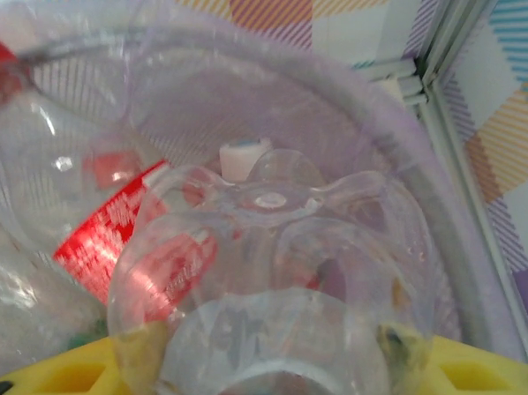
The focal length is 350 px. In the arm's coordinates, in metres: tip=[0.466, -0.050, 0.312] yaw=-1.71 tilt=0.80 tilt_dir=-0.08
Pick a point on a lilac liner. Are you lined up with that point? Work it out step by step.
Lilac liner: at (411, 167)
Where the gripper would land if it went straight down: (274, 342)
Gap right in the image ≈ 0.050 m
Gap up in the image ≈ 0.059 m
Image right, in the arm's axes = (cos(yaw), sin(yaw)) = (cos(-1.71), sin(-1.71)) = (-0.139, -0.990)
Image up, in the arm's axes = (-sin(yaw), cos(yaw)) = (0.990, -0.139)
Move = gap right × image right + gap up × image up = 0.050 × (-0.139, -0.990) + 0.059 × (0.990, -0.139) = (0.051, -0.058) m
Target = tip + move = (0.466, -0.050) + (0.051, -0.058) = (0.517, -0.108) m
Length of the move = √(0.051² + (-0.058)²) = 0.077 m
Lined up (within 0.02 m)? 0.077 ≥ 0.02, so no
